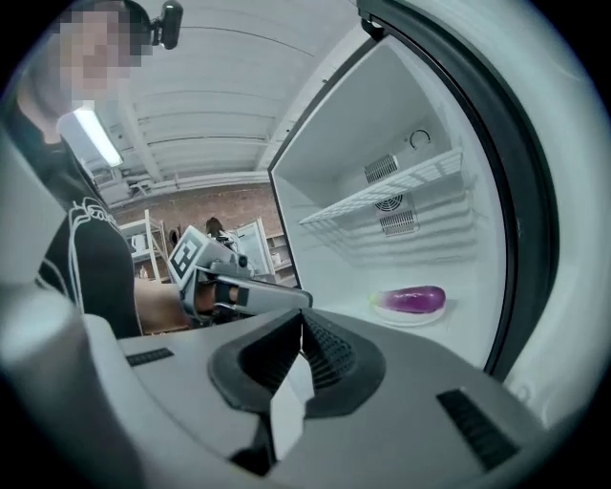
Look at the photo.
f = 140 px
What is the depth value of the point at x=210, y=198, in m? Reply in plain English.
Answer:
The depth of the point at x=210, y=198 is 2.506 m.
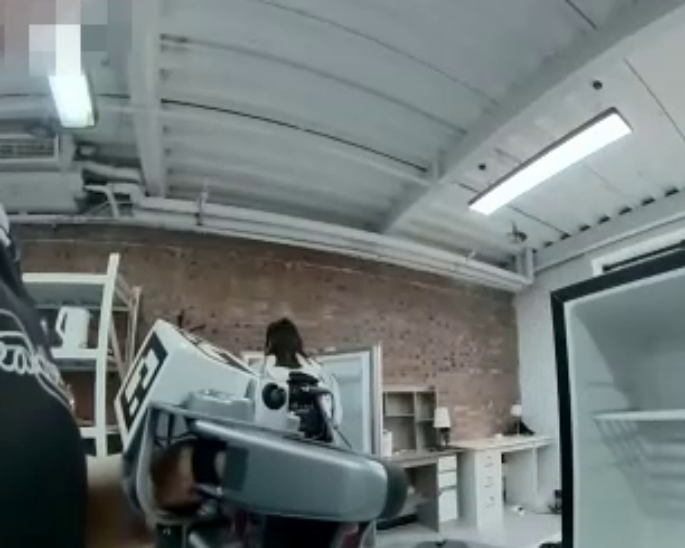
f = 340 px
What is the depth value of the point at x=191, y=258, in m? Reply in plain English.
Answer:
The depth of the point at x=191, y=258 is 2.892 m.
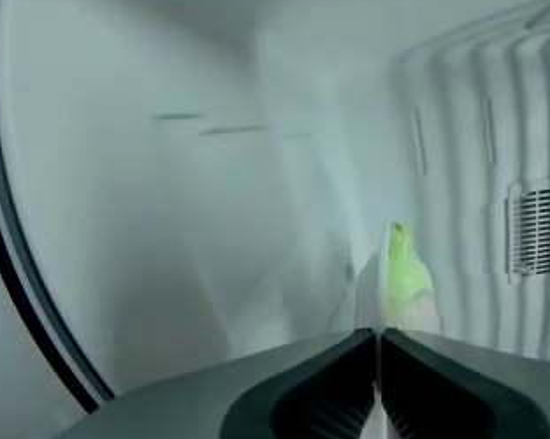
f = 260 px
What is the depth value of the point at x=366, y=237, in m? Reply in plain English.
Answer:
The depth of the point at x=366, y=237 is 0.234 m.
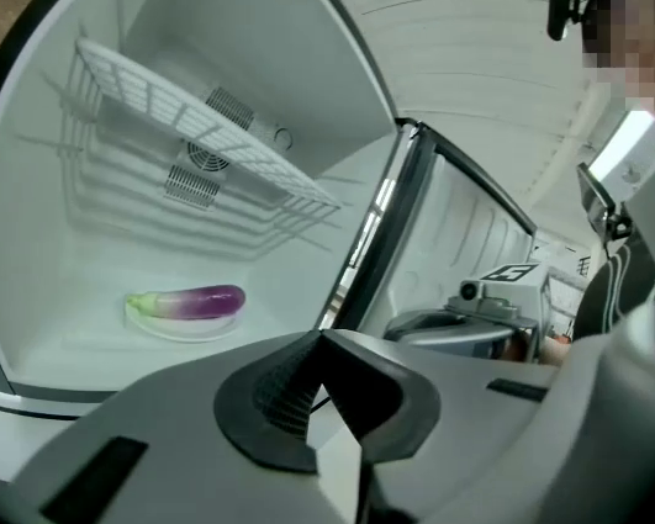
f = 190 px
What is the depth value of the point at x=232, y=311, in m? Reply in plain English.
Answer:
The depth of the point at x=232, y=311 is 0.284 m.
